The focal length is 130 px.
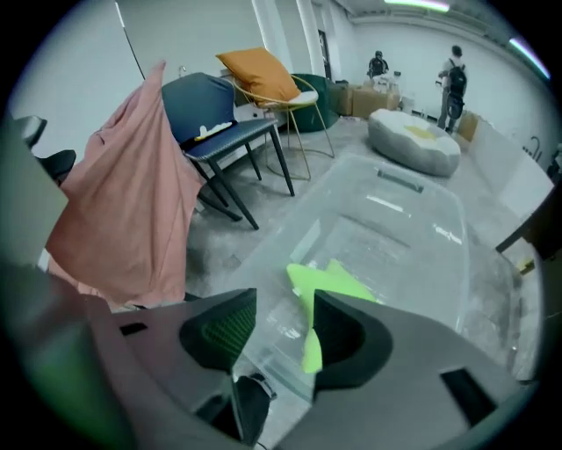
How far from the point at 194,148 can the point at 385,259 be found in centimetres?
94.9

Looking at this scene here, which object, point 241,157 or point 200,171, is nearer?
point 200,171

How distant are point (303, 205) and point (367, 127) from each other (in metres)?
1.816

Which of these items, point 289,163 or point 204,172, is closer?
point 204,172

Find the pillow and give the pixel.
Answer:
(329,281)

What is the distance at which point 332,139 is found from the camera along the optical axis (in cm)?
118.6

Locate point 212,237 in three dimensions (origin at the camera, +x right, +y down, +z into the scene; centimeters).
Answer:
(-43.7, 6.9, 72.4)

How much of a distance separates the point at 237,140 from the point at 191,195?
262 mm

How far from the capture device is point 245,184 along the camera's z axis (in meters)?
0.974

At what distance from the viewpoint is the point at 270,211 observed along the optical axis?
74.7 cm

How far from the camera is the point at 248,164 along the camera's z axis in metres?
1.175

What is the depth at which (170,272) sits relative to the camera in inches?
10.74

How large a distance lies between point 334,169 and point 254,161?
0.633 m

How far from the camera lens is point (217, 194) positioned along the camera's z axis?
2.514 feet

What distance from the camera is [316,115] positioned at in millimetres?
1243

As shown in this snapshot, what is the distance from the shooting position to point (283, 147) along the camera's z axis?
1.250 meters

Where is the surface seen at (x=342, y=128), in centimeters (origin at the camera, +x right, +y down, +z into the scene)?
(70.7, -120.5, 134.5)

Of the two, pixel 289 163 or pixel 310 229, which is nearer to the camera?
pixel 310 229
